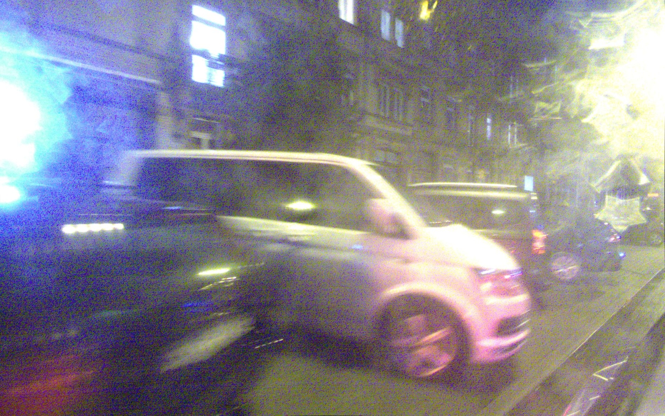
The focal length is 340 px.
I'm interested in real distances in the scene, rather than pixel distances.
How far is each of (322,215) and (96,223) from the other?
2.48 m

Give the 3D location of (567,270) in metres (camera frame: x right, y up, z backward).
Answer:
(4.58, -1.22, -6.58)

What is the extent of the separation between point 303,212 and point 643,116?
3352cm

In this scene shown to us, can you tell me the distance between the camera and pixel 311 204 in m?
3.62

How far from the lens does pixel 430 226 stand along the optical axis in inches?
115

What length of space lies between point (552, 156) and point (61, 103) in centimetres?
3673

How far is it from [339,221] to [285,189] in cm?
64

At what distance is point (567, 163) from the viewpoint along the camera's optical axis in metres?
32.6

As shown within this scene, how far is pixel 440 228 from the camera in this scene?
2936mm

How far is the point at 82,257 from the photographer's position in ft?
9.46

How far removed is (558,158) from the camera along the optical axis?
32.2 meters

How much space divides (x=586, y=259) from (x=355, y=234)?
5.97m

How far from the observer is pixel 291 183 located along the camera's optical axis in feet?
10.8

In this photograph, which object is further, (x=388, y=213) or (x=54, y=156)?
(x=54, y=156)

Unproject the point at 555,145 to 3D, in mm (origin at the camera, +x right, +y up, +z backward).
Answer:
(22249, 5538, -33637)

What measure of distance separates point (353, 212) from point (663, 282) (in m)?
7.64

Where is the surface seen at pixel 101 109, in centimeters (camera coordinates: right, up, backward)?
(-633, 255, -963)

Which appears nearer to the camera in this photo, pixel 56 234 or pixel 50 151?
pixel 56 234

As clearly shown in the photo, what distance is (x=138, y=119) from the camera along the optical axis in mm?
10210

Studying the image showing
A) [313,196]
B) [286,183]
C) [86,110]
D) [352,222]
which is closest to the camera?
[352,222]

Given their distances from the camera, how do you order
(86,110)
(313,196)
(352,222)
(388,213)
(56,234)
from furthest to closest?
(86,110)
(313,196)
(352,222)
(388,213)
(56,234)

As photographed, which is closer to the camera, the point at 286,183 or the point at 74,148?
the point at 286,183

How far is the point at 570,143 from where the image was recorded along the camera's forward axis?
3644cm
